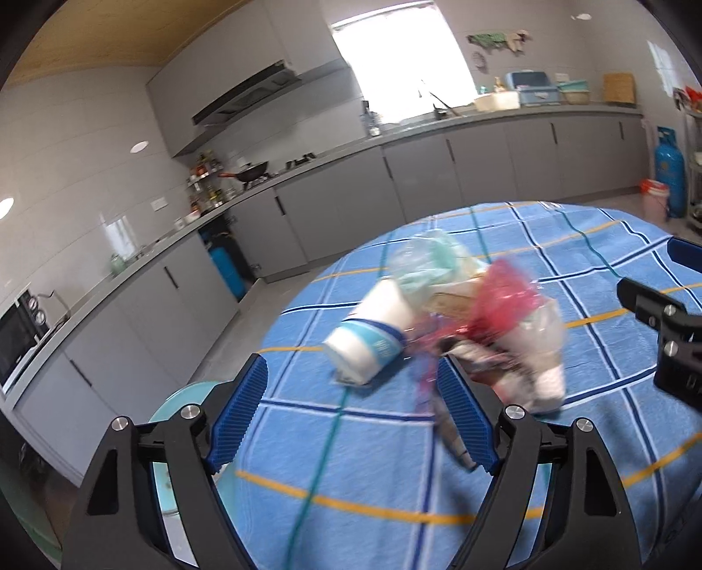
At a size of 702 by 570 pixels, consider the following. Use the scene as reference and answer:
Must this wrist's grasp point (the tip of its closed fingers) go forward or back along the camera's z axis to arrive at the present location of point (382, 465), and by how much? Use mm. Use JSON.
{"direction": "forward", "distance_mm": 30}

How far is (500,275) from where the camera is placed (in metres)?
0.166

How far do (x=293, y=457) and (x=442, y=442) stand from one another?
4.55 inches

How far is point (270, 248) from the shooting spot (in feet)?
7.012

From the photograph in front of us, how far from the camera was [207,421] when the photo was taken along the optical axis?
0.065m

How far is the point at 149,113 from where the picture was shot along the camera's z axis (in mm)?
1672

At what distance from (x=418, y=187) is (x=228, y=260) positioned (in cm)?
155.0

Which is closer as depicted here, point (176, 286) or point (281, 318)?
point (281, 318)

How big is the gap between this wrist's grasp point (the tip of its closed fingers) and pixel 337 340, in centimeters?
9.2

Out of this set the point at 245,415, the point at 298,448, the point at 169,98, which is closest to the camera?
the point at 245,415

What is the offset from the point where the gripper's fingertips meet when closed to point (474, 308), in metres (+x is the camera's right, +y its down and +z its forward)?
(0.078, -0.022, 0.029)

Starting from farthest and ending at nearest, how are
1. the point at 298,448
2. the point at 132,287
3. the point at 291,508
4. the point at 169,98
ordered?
the point at 169,98 → the point at 132,287 → the point at 298,448 → the point at 291,508

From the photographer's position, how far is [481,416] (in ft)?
0.226

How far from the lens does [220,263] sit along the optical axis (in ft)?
6.298

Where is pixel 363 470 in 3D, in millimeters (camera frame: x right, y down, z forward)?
(8, 129, 160)

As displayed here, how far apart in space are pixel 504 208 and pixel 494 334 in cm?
38.8

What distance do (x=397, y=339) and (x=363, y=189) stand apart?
67.64 inches

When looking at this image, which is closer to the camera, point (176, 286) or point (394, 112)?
point (176, 286)

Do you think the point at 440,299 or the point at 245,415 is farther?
the point at 440,299

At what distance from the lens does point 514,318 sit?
0.144m

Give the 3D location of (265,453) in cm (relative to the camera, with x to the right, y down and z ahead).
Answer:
(-7.4, 14.1, 19.1)

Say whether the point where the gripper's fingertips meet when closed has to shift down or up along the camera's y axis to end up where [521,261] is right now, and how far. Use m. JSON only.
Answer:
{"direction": "up", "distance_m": 0.069}

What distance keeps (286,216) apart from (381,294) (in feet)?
6.178

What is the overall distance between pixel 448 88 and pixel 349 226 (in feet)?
4.975

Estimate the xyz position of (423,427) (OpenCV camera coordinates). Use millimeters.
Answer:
(53, 104, 178)

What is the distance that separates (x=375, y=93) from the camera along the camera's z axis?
6.128 feet

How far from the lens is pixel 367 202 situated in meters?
1.835
